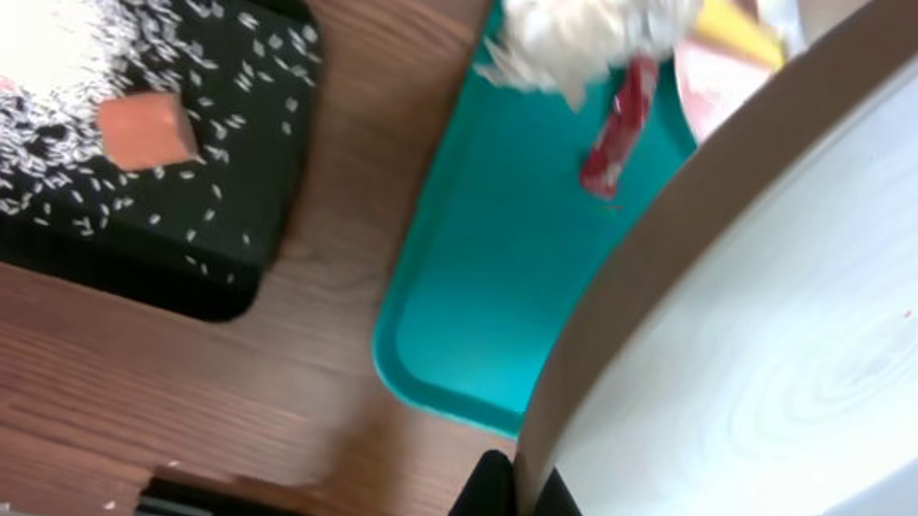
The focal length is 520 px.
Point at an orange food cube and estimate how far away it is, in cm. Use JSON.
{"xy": [148, 124], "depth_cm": 28.1}
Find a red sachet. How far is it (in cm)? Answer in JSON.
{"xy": [616, 124], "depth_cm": 31.4}
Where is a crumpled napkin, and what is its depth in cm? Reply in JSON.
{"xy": [587, 32], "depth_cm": 25.5}
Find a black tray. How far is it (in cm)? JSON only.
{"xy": [177, 241], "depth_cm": 32.3}
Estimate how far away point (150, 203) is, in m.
0.31
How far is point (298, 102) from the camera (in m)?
0.31
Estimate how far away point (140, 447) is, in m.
0.37
